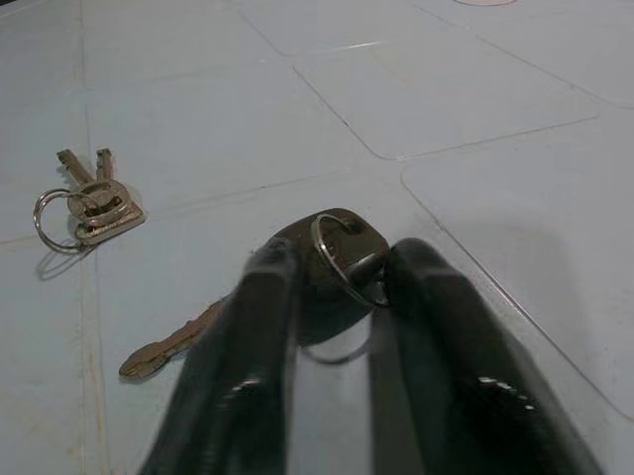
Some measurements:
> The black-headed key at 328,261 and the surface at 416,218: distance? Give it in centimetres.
4.1
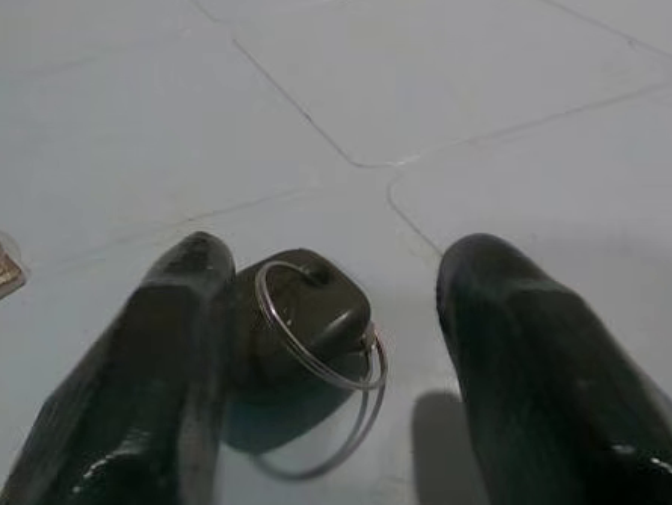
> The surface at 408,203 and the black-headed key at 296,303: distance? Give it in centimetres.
5.6
